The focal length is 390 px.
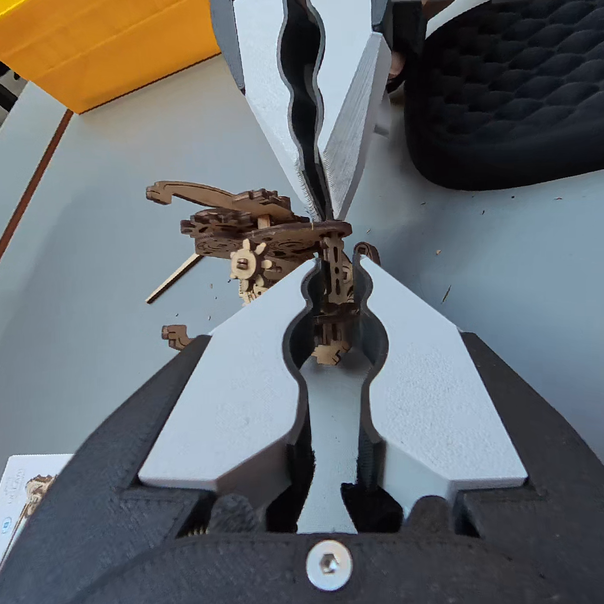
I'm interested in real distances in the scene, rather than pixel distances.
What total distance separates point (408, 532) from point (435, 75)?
224 millimetres

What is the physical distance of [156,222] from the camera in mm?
300

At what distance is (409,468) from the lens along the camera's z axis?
0.066m

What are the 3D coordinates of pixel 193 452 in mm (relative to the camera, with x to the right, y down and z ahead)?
(-18, 26, 72)

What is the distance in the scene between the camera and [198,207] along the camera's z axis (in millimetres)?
285

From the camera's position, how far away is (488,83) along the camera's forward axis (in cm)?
18.4

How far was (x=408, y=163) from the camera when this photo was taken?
0.689ft

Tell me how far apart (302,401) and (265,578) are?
0.032 meters

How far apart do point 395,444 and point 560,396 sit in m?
0.099

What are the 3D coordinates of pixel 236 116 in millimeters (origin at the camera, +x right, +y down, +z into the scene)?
(-50, -148, 314)

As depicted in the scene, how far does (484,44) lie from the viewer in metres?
0.196

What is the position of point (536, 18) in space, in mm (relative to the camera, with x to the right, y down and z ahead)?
(121, -146, 186)

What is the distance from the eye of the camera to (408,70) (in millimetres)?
220

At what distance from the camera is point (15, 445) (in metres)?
0.264

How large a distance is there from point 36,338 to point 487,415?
32.7 cm

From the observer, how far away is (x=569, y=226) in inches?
6.04
